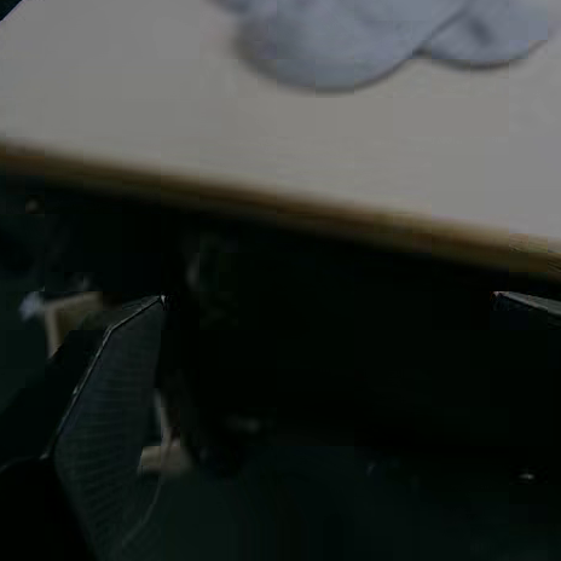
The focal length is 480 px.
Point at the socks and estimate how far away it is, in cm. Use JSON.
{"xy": [374, 25], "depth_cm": 24.7}
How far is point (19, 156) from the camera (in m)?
0.23
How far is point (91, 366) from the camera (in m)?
0.07
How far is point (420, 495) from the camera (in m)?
0.82
